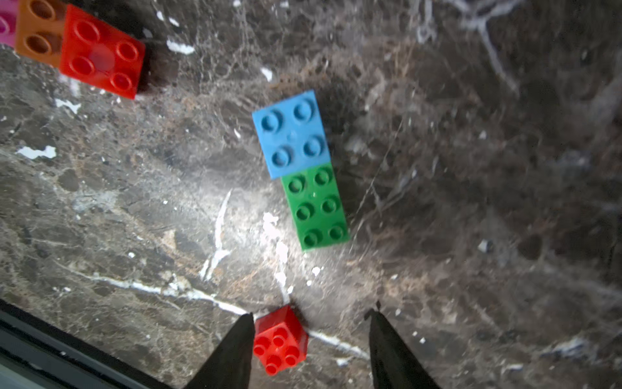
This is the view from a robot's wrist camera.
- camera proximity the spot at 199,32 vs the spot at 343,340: The spot at 199,32
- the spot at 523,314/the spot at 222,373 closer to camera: The spot at 222,373
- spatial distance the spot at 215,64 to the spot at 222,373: 153 mm
